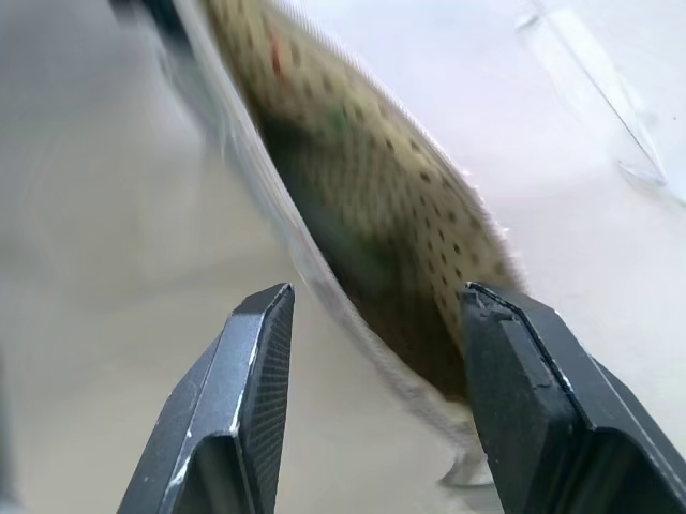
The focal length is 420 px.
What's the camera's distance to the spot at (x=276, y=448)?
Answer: 7 centimeters
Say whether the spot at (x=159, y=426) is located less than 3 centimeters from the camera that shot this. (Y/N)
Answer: N
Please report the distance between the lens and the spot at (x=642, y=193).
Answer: 27 centimeters
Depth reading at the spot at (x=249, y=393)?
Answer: 6 centimeters
